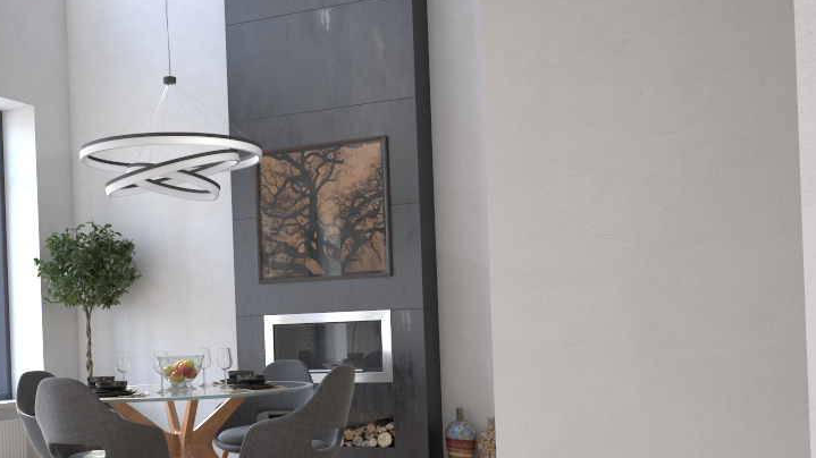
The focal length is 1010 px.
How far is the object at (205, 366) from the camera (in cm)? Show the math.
Endpoints: (204, 347), (206, 387)
Physical size ≈ 23.2 cm
Apparent size = sqrt((206 - 204)^2 + (387 - 347)^2) = 40 px
Depth = focal length * physical size / apparent size = 1010 * 23.2 / 40 = 585.8 cm
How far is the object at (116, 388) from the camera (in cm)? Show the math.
Endpoints: (93, 392), (134, 388)
Physical size ≈ 21.0 cm
Apparent size = sqrt((134 - 93)^2 + (392 - 388)^2) = 41 px
Depth = focal length * physical size / apparent size = 1010 * 21.0 / 41 = 517.3 cm
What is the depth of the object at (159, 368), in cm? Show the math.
Endpoints: (163, 350), (161, 393)
Physical size ≈ 22.6 cm
Apparent size = sqrt((163 - 161)^2 + (393 - 350)^2) = 43 px
Depth = focal length * physical size / apparent size = 1010 * 22.6 / 43 = 530.8 cm
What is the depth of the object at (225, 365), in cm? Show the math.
Endpoints: (224, 347), (224, 385)
Physical size ≈ 21.2 cm
Apparent size = 385 - 347 = 38 px
Depth = focal length * physical size / apparent size = 1010 * 21.2 / 38 = 563.5 cm
